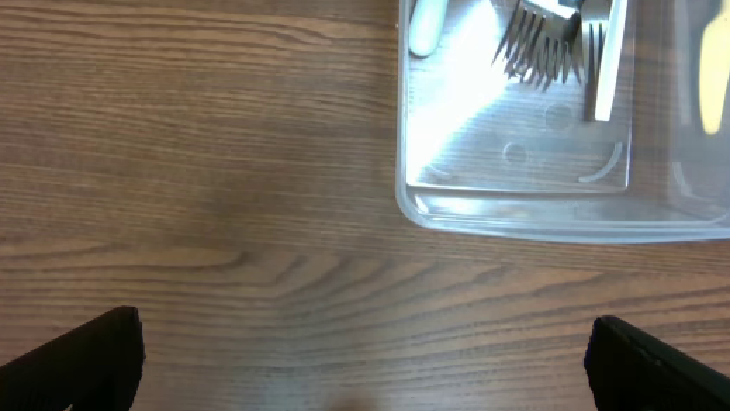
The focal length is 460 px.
> What horizontal-and-vertical displacement aligns the gripper with the yellow knife? Answer in a sentence.
Depth aside, aligning with the yellow knife needs a move of 24.1cm right and 1.1cm up.
> how far is the yellow knife in front of gripper along the direction its pointing
Answer in a sentence.
The remaining forward travel before the fingers are even with the yellow knife is 24.6cm.
